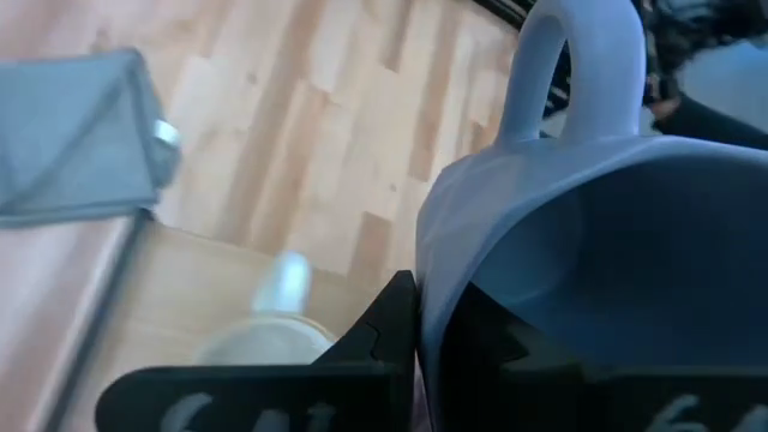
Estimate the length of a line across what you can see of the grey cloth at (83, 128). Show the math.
Real size ≈ 16.4 cm
Edge pixels: (76, 58), (92, 217)
Size in the image = √((92 - 76)² + (217 - 58)²) = 160 px
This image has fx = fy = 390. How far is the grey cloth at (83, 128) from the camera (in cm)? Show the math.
Depth = focal length · real size / size in the image = 390 · 16.4 / 160 = 40.0 cm
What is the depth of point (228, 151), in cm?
46.5
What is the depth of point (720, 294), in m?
0.110
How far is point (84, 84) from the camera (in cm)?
39.2
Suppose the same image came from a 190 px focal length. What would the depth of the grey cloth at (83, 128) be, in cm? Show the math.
Depth = focal length · real size / size in the image = 190 · 16.4 / 160 = 19.5 cm
